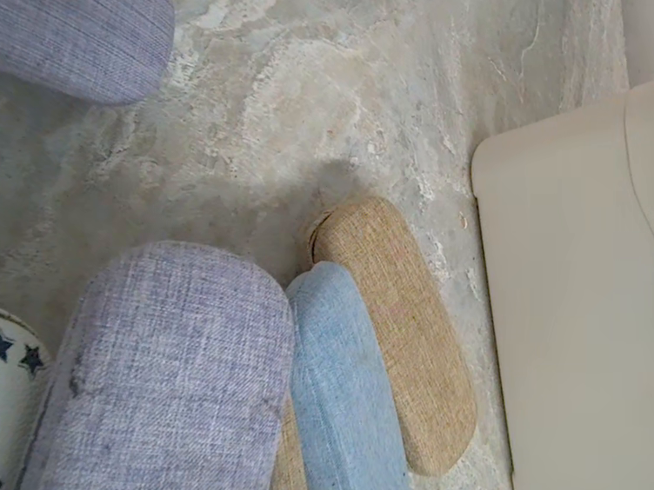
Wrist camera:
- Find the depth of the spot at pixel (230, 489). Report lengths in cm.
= 17.6
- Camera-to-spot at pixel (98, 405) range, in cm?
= 16.4
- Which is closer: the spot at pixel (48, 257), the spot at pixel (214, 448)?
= spot at pixel (214, 448)
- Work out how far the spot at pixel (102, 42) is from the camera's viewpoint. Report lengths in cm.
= 22.6
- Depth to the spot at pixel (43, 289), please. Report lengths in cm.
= 24.3
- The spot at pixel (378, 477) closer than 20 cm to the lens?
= no
